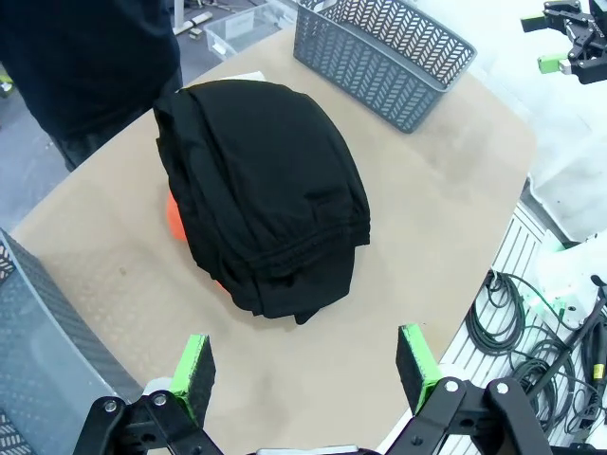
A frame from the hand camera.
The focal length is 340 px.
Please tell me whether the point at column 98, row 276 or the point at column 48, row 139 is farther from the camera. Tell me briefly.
Farther: the point at column 48, row 139
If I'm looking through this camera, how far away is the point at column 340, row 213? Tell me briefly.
Roughly 35.0 cm from the viewpoint.
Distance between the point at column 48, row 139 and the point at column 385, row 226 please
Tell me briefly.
Straight line: 174.0 cm.
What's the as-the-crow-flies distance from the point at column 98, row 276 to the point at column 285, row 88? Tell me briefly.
Around 33.7 cm.
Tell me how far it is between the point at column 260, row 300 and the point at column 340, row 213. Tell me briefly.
Straight line: 12.4 cm.
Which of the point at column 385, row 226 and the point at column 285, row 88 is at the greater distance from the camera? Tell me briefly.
The point at column 385, row 226 is the more distant one.
